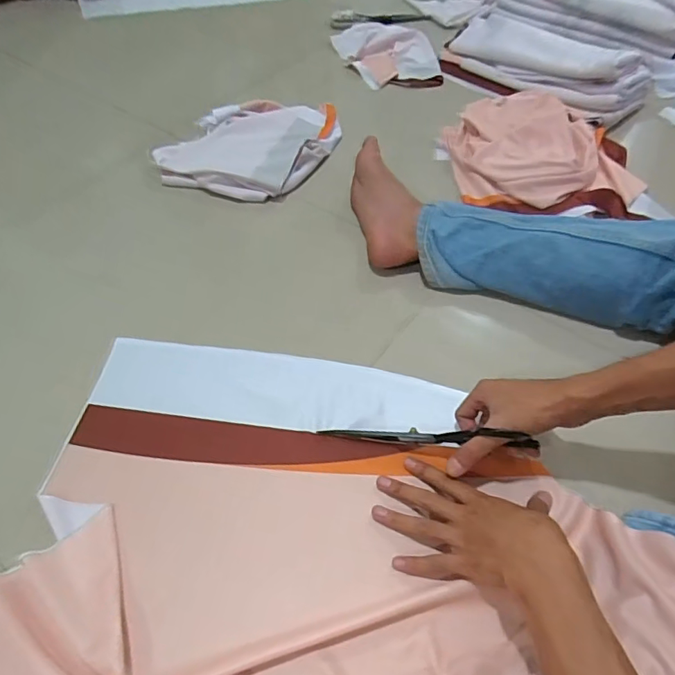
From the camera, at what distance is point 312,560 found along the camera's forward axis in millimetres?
473

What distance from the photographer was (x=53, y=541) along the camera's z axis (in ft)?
1.59

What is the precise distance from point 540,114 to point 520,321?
41.4 centimetres

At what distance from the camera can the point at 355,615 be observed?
1.444ft

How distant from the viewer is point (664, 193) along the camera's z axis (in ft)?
3.50

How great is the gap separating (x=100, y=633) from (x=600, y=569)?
0.45 m

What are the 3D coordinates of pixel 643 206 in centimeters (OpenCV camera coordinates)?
(48.1, -20.6, 77.5)

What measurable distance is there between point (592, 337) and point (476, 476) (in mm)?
261

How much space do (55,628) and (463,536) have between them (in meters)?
0.37

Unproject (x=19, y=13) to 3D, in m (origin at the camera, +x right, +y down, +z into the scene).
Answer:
(-0.845, -0.861, 1.311)

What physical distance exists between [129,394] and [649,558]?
0.55 metres

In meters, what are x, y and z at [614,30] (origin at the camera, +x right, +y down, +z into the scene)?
(0.571, -0.634, 1.017)

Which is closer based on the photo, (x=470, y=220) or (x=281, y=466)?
(x=281, y=466)

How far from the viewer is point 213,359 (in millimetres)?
608

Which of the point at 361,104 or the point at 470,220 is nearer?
the point at 470,220

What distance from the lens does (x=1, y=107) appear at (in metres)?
1.06

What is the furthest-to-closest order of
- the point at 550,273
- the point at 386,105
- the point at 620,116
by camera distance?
the point at 386,105, the point at 620,116, the point at 550,273

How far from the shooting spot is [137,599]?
1.488 feet

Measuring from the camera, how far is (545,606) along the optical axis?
338 mm

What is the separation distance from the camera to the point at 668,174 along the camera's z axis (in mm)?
1042

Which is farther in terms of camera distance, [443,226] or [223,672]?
[443,226]

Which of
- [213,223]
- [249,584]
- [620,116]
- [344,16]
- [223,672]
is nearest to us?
[223,672]

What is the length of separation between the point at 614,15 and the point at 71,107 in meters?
1.14
